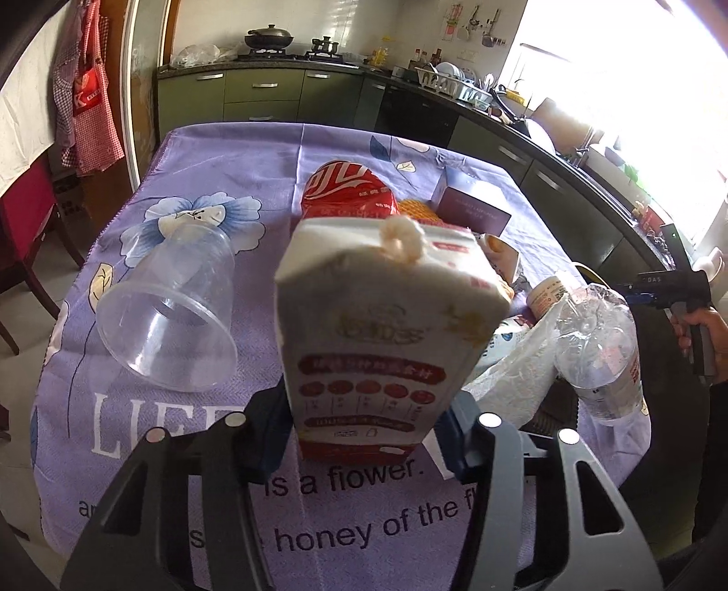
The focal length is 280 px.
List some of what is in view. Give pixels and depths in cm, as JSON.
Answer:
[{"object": "purple tablecloth", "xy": [218, 190], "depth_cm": 25.8}]

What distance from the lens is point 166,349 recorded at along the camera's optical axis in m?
0.138

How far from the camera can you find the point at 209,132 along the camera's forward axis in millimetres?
337

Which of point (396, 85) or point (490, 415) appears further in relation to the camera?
point (396, 85)

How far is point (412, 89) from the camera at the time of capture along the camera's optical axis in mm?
1110

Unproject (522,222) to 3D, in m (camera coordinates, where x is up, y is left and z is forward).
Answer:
(0.120, -0.256, 0.383)

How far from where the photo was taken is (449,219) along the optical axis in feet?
0.901

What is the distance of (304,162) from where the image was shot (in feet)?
1.098

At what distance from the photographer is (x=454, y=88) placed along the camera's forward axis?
3.723ft

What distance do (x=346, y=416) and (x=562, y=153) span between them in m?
1.451

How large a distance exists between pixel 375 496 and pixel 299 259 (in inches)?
5.07

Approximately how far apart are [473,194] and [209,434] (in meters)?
0.287

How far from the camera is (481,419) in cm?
7.7

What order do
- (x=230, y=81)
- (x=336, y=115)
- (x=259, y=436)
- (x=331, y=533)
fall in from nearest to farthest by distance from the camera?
(x=259, y=436) < (x=331, y=533) < (x=230, y=81) < (x=336, y=115)

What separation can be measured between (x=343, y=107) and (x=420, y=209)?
1.729 metres

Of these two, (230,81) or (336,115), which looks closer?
(230,81)

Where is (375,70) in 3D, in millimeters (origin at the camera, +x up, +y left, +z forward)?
(1593, -99, 1485)

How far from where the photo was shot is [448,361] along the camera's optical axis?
68 mm
